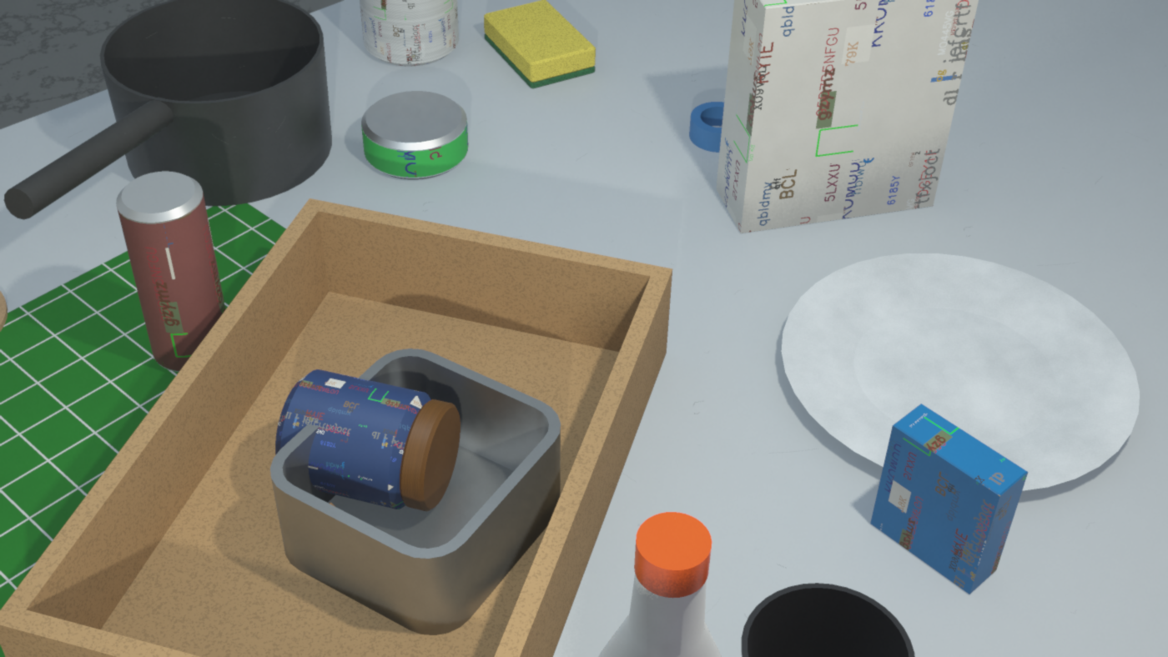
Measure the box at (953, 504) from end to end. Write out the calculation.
Real size: about 8.1 cm
Endpoints: (884, 459), (1006, 538)
Size in the image = sqrt((1006 - 884)^2 + (538 - 459)^2) = 145 px
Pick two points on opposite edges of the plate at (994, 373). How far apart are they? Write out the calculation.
Real size: about 23.7 cm
Endpoints: (782, 337), (1138, 398)
Size in the image = sqrt((1138 - 782)^2 + (398 - 337)^2) = 361 px
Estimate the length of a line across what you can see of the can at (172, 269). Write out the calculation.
Real size: about 5.2 cm
Endpoints: (134, 279), (215, 259)
Size in the image = sqrt((215 - 134)^2 + (279 - 259)^2) = 83 px
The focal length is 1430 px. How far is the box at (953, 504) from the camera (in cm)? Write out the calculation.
Distance = focal length * real size / size in the image = 1430 * 8.1 / 145 = 79.9 cm
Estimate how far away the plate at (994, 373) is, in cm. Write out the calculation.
Distance = focal length * real size / size in the image = 1430 * 23.7 / 361 = 93.9 cm
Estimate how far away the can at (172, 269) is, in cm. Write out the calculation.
Distance = focal length * real size / size in the image = 1430 * 5.2 / 83 = 89.6 cm
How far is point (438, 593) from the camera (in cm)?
77.9
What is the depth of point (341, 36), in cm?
130.9
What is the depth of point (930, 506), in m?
0.825
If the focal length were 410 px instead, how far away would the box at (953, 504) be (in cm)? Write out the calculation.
Distance = focal length * real size / size in the image = 410 * 8.1 / 145 = 22.9 cm
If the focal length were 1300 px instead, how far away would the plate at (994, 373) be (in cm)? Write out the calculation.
Distance = focal length * real size / size in the image = 1300 * 23.7 / 361 = 85.3 cm
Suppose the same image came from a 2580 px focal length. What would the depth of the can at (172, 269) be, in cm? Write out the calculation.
Distance = focal length * real size / size in the image = 2580 * 5.2 / 83 = 161.6 cm
